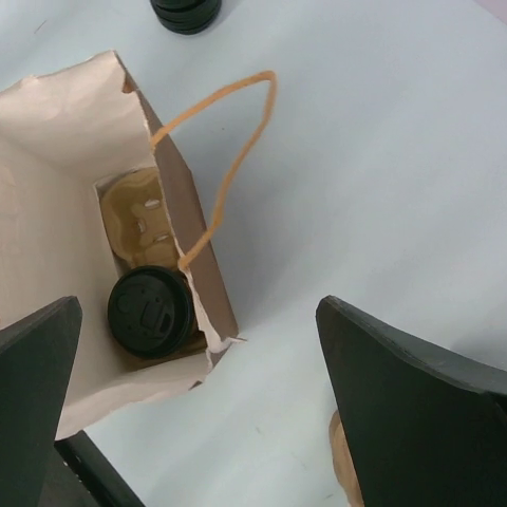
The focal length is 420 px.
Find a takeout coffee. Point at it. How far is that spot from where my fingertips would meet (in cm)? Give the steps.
Where the fingertips would meet: pixel (195, 297), depth ≈ 14.9 cm
Takeout coffee: pixel (151, 310), depth ≈ 38.5 cm
Forward = object depth − fingertip depth = 38.5 − 14.9 = 23.6 cm
Right of the fingertips ≈ -4.2 cm
Down from the fingertips ≈ 3.8 cm
Distance = √(forward² + right² + down²) = √(23.6² + (-4.2)² + 3.8²) = 24.3 cm
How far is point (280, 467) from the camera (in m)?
0.470
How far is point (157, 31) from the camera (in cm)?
54.5
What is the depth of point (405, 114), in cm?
48.4
